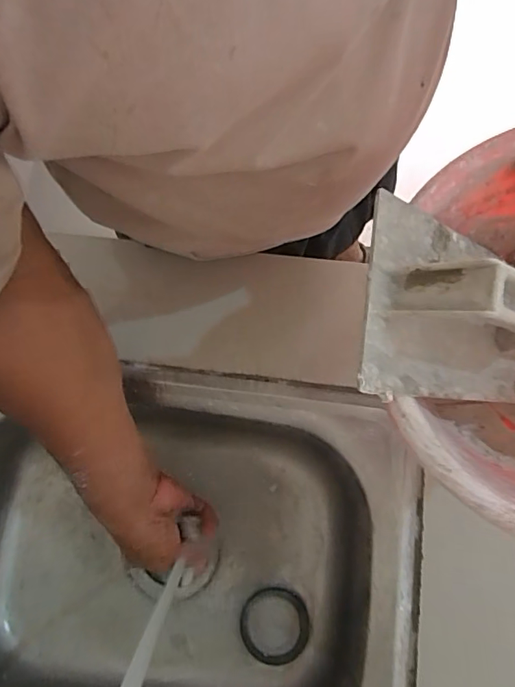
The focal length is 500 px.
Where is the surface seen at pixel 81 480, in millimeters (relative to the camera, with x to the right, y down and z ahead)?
(-153, 119, 435)

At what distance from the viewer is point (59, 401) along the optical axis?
0.395 metres

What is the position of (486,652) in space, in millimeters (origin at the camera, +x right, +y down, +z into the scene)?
(210, 283, 460)

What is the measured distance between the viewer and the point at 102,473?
1.422 feet

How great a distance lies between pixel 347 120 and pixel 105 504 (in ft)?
1.187

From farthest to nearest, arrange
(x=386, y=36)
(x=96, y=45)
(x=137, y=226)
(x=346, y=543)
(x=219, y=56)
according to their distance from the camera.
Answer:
(x=346, y=543) → (x=137, y=226) → (x=386, y=36) → (x=219, y=56) → (x=96, y=45)

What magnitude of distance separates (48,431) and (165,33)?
0.312m

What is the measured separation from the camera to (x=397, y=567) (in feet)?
1.559

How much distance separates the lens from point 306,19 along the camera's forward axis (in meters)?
0.210

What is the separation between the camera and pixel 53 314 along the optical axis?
379 mm

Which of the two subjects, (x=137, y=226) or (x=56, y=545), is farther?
(x=56, y=545)

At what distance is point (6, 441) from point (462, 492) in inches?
18.33

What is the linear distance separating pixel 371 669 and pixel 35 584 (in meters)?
0.379

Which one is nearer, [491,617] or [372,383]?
[372,383]

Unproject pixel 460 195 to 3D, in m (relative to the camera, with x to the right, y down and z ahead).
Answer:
(0.130, -0.095, 0.321)

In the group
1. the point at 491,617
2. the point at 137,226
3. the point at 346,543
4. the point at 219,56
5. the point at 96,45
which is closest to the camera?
the point at 96,45

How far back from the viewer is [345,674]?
492mm

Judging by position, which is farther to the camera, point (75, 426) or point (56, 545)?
point (56, 545)

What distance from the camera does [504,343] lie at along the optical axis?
338 mm

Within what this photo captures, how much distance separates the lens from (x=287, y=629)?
1.836 feet

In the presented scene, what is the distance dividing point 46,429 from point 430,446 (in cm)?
28.6

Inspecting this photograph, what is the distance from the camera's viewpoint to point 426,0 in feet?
0.903

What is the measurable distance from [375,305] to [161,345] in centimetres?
29.0
